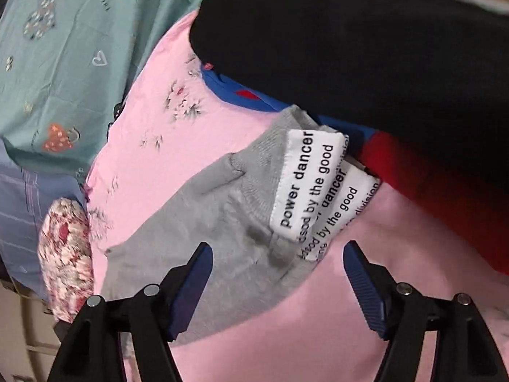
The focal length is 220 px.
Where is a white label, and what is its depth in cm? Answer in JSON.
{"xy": [313, 156], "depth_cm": 12.5}
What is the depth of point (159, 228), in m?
0.26
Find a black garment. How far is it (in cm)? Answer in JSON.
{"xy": [378, 80], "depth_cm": 11.8}
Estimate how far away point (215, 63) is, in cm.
26.7
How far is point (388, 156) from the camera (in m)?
0.12
